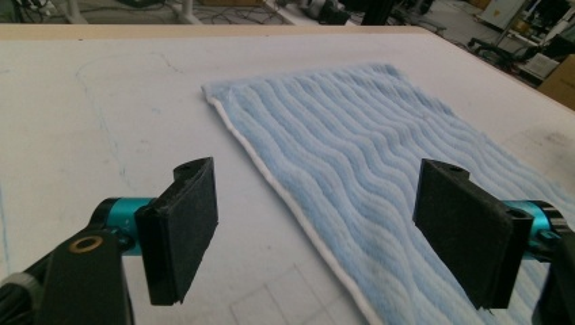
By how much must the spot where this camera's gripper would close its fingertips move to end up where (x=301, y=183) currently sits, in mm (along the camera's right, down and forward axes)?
(0, 7, 86)

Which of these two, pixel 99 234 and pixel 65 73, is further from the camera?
pixel 65 73

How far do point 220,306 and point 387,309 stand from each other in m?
0.084

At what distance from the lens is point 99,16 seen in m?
1.545

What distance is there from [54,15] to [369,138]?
1837 mm

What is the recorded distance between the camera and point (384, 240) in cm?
18.3

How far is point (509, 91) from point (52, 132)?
575mm

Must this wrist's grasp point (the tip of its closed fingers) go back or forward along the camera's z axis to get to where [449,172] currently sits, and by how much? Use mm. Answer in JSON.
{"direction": "back", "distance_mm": 24}

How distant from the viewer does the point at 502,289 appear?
6.7 centimetres

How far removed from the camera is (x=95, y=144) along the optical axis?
0.180m

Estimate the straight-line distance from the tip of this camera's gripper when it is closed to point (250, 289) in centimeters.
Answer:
6.6

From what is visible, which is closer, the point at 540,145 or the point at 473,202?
the point at 473,202

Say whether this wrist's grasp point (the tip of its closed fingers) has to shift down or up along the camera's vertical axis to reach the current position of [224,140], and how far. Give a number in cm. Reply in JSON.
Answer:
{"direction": "up", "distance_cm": 2.4}

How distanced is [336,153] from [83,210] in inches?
6.65

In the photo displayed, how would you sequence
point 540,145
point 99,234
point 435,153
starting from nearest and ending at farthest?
point 99,234
point 435,153
point 540,145

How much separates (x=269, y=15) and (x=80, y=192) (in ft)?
7.522

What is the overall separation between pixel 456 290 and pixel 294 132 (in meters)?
0.152

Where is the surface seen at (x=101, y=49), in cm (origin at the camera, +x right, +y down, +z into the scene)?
(-16.3, -9.9, 25.4)

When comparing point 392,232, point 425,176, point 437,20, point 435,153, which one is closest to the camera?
point 425,176

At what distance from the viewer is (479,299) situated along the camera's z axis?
0.071m

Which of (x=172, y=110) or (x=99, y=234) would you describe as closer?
(x=99, y=234)

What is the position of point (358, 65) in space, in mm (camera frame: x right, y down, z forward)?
(91, -124, 376)

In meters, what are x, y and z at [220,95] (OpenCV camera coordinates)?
(-0.057, -0.057, 0.249)

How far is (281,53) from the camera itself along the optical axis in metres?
0.343

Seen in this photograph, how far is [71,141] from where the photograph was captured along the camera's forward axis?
0.176 m

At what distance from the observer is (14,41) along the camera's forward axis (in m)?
0.232

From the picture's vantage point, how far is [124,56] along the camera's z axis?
25.7cm
